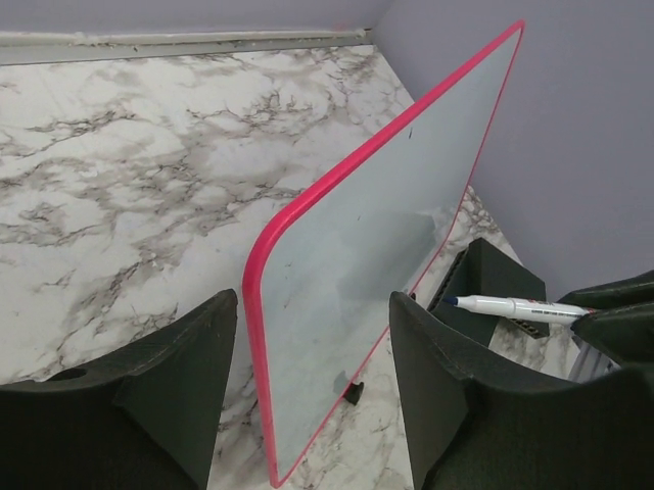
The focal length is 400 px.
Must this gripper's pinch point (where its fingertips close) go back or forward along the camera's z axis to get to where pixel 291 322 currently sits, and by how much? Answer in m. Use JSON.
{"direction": "forward", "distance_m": 0.051}

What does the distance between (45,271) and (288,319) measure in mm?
256

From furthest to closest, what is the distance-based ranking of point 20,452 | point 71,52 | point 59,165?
point 71,52
point 59,165
point 20,452

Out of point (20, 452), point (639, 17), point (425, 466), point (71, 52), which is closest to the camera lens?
point (20, 452)

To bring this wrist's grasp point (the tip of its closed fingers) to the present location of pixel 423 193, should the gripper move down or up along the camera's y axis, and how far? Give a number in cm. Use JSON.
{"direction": "up", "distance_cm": 6.5}

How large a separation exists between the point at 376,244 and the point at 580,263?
0.620 m

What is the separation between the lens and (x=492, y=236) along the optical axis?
732 mm

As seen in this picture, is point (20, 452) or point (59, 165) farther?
point (59, 165)

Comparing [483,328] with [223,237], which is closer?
[223,237]

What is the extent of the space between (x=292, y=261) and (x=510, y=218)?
0.712 metres

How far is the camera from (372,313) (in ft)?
1.216

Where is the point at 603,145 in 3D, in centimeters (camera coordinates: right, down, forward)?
(43.6, -16.7, 63.2)

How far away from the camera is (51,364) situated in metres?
0.307

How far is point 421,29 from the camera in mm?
751

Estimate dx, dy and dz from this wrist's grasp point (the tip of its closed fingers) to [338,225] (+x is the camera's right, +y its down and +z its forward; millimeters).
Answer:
(11, -31, 47)

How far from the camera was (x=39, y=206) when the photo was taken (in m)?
0.346

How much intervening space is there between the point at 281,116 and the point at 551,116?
1.489ft

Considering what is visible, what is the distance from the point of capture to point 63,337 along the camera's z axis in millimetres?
318

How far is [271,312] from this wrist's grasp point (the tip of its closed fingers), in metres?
0.032

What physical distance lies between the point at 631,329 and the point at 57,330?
38.9 cm

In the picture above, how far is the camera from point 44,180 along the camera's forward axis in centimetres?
35.7

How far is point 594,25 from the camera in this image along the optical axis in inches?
22.99

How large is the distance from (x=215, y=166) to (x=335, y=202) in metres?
0.321

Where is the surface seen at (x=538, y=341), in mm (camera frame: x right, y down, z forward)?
(354, 156, 677)

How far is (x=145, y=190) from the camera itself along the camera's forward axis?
0.406m

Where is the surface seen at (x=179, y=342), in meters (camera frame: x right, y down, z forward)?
(-0.035, 0.022, 0.093)

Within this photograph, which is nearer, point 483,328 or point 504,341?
point 483,328
